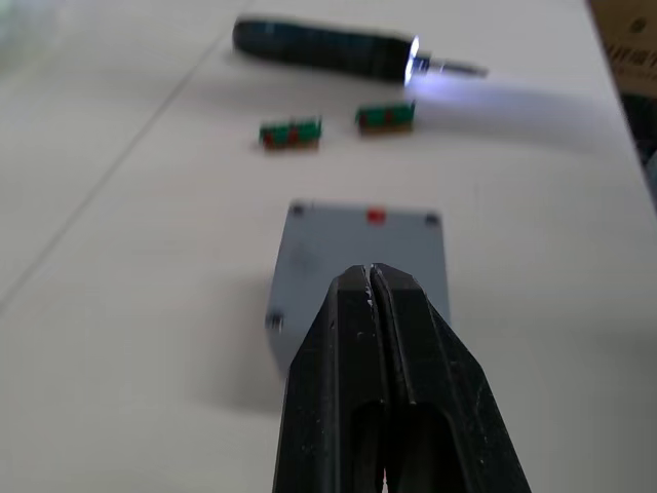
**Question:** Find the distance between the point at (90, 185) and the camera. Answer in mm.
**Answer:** 296 millimetres

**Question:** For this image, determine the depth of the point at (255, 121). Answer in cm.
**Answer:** 33.6 centimetres

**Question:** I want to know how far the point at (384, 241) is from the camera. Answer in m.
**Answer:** 0.193 metres

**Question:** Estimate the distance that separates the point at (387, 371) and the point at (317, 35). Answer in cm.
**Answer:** 36.0 centimetres

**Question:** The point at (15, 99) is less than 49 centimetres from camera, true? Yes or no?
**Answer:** Yes

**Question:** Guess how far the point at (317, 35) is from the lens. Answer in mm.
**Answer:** 357 millimetres

